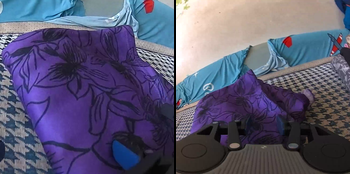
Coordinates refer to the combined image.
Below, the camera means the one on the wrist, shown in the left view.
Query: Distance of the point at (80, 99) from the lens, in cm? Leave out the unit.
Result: 16.7
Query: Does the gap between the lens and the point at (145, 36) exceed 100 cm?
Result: no
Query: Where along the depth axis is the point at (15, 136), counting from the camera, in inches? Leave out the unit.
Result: 7.2
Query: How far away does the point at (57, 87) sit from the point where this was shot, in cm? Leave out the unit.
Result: 16.6
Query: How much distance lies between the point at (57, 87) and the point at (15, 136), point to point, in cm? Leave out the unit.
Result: 8.5
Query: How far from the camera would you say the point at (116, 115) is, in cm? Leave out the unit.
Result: 17.1
